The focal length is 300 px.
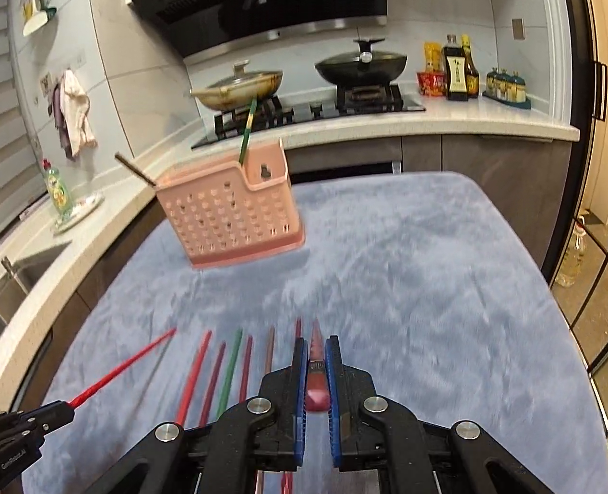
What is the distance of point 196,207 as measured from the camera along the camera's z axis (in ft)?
1.25

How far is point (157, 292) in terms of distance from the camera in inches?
16.52

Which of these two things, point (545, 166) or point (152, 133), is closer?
point (545, 166)

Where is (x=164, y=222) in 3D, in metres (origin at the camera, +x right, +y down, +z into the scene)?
(-0.326, -0.062, 0.643)

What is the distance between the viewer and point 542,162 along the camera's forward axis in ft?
2.30

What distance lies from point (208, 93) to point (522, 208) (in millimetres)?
1068

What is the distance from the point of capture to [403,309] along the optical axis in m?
0.29

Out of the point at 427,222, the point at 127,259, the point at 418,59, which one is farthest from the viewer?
the point at 418,59

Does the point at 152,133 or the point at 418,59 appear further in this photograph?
the point at 418,59

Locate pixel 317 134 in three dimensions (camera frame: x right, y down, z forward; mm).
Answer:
(35, -301, 757)

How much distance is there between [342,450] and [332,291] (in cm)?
28.3

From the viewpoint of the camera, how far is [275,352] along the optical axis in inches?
11.27

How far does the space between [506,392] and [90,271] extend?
0.70 metres

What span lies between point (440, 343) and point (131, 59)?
1.19 meters

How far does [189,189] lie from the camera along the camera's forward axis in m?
0.37

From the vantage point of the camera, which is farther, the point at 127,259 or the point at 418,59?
the point at 418,59

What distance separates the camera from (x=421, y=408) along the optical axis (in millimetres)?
202

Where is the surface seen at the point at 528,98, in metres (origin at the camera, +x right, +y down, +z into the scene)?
(0.852, -0.607, 0.800)

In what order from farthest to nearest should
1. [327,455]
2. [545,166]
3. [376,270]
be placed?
1. [545,166]
2. [376,270]
3. [327,455]

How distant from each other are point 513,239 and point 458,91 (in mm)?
826

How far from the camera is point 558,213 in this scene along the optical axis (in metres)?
0.80

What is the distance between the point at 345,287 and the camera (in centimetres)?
33.8

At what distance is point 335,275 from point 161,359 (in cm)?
23.7
